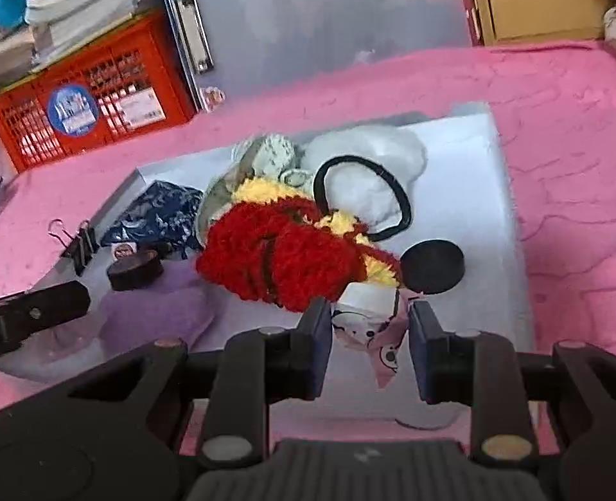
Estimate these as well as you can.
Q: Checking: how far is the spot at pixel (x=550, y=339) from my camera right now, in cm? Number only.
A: 18.9
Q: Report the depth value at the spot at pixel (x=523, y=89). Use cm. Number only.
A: 36.8
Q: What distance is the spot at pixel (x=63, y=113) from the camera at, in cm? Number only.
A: 62.7
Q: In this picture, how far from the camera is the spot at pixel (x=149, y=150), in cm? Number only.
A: 55.1
